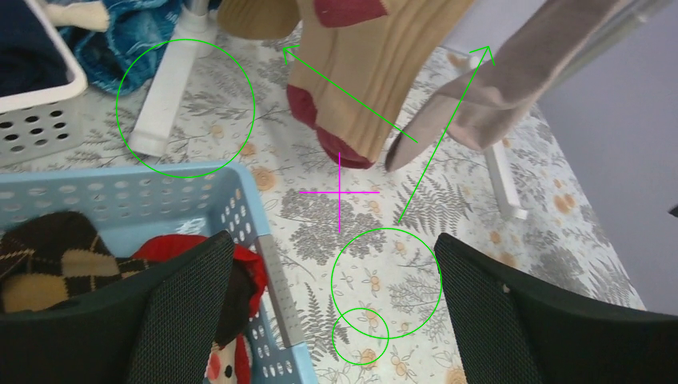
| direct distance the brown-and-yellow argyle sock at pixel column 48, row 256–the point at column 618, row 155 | 950 millimetres |
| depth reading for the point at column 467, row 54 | 769 millimetres |
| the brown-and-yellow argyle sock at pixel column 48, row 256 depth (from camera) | 241 millimetres |
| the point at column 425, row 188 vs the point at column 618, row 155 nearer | the point at column 425, row 188 |
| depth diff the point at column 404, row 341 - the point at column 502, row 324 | 271 millimetres |
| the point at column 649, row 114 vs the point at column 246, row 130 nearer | the point at column 246, row 130 |
